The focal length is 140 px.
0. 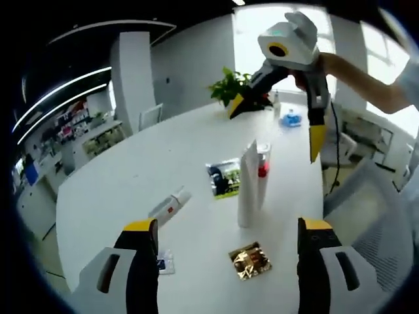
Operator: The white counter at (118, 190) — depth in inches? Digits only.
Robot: 14.9
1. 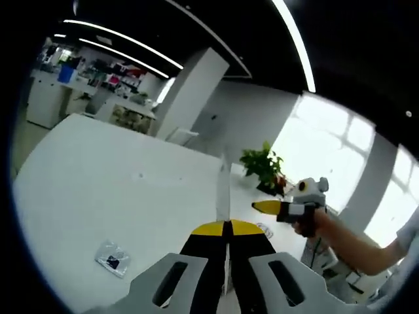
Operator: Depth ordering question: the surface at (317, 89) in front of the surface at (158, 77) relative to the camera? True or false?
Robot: true
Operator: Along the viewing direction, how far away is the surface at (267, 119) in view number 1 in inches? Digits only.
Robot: 100.5
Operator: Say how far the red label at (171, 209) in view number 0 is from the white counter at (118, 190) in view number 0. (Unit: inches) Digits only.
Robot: 10.1
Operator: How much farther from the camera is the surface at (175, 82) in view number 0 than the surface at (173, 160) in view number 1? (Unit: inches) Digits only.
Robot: 68.8
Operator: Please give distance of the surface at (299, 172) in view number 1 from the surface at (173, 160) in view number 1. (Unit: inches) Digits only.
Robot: 82.4
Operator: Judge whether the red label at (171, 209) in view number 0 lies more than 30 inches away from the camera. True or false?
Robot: false
